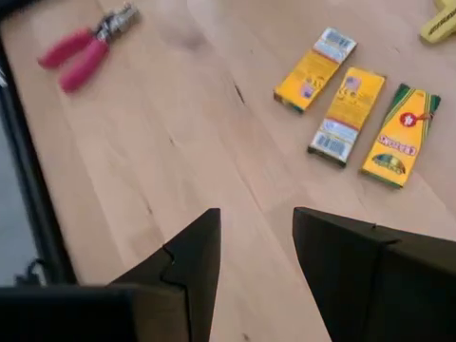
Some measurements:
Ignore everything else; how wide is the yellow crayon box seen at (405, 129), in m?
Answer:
0.038 meters.
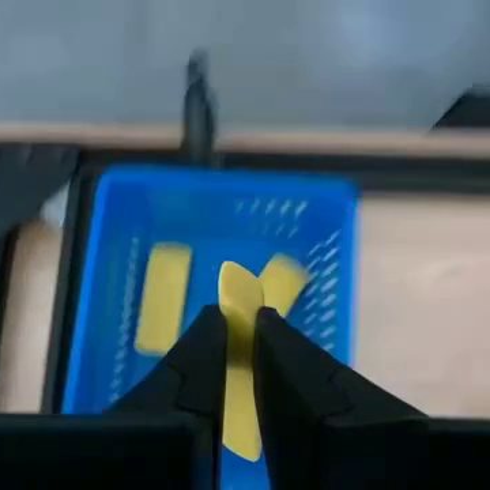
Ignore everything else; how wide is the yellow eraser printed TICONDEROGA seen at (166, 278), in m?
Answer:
0.022 meters.
